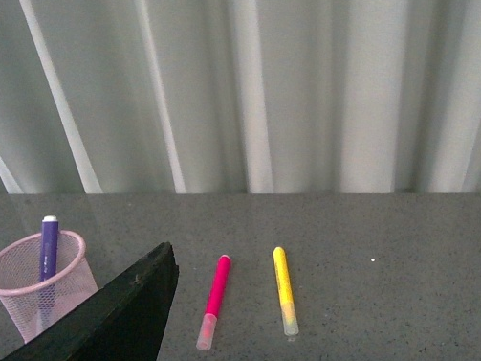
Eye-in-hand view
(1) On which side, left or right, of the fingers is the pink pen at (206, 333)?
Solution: Left.
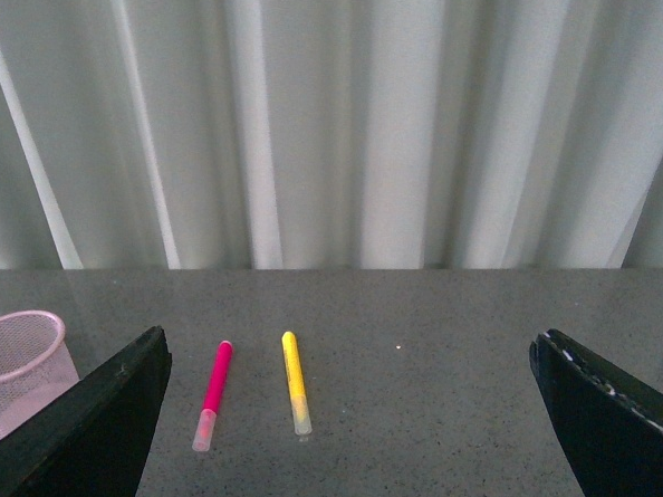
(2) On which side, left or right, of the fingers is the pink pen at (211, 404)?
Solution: Left.
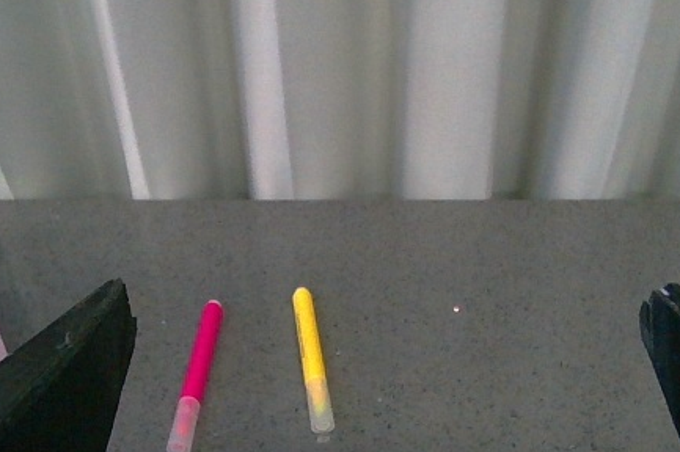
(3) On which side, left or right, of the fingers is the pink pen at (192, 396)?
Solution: Left.
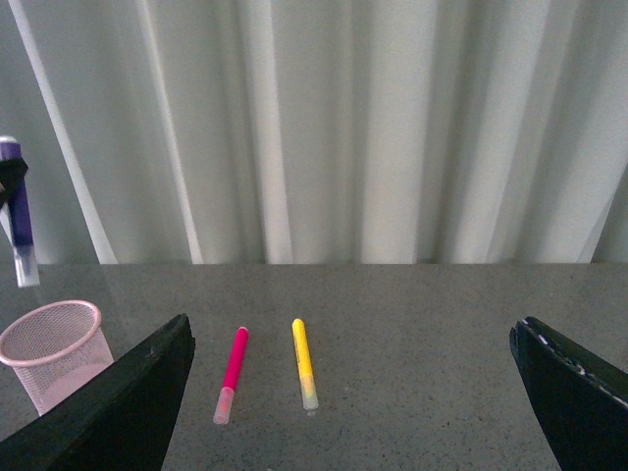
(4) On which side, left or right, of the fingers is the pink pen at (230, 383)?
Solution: Left.
